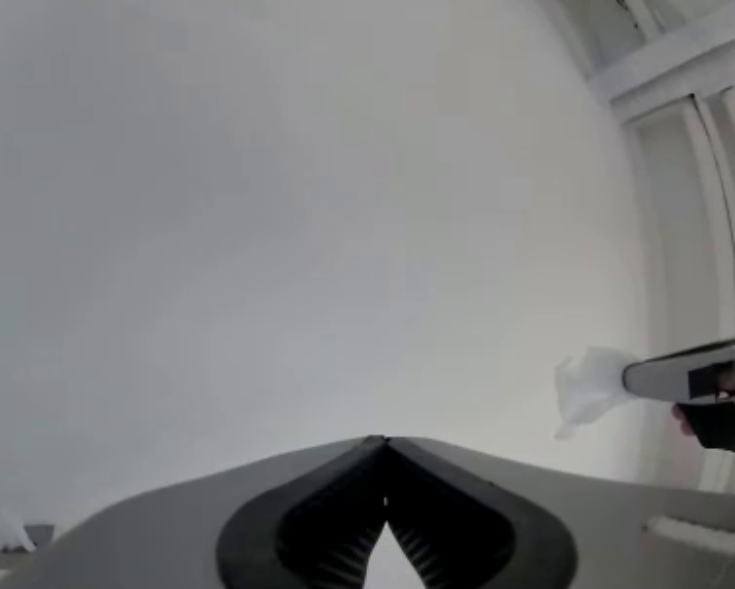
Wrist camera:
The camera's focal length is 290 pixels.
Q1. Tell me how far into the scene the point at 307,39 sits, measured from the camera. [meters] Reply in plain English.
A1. The depth of the point at 307,39 is 0.455 metres.

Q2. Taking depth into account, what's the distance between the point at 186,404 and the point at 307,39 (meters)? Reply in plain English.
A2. The distance of the point at 186,404 from the point at 307,39 is about 0.658 metres.

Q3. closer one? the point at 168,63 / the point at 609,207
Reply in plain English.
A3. Between the point at 168,63 and the point at 609,207, the one closer to the camera is the point at 168,63.

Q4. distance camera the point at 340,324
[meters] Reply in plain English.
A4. The distance from the camera to the point at 340,324 comes out to 0.444 metres.

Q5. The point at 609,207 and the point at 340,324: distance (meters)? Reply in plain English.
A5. The point at 609,207 and the point at 340,324 are 0.971 metres apart.

